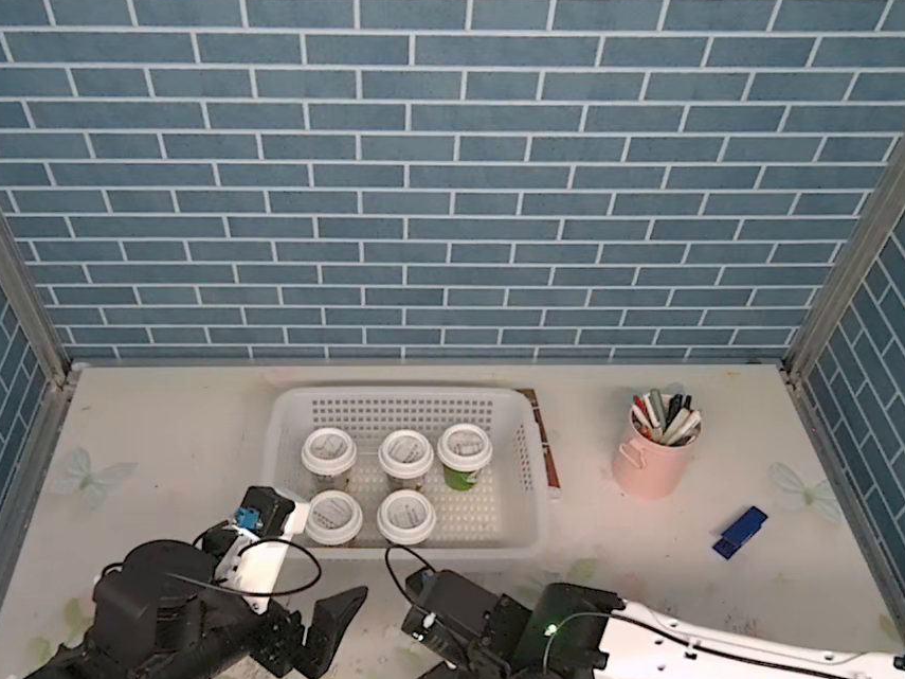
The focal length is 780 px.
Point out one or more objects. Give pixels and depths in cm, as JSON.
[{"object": "yogurt cup", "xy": [329, 453], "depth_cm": 102.3}, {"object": "blue clip", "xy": [752, 519], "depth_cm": 103.0}, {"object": "red chopsticks packet", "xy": [554, 467], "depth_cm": 109.4}, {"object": "pens in holder", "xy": [674, 421], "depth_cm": 102.6}, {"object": "pink pen holder cup", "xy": [650, 464], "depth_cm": 101.4}]
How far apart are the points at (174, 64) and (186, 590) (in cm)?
67.7
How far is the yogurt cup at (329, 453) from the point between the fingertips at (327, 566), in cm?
34.4
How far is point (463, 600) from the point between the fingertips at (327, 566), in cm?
14.3
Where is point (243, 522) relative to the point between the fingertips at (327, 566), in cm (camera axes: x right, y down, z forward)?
-4.9, -5.4, -12.9
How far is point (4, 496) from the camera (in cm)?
112.6
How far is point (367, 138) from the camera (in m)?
0.977
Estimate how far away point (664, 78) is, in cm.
92.0
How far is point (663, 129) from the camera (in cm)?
97.1
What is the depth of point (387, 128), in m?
0.963
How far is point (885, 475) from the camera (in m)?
1.066
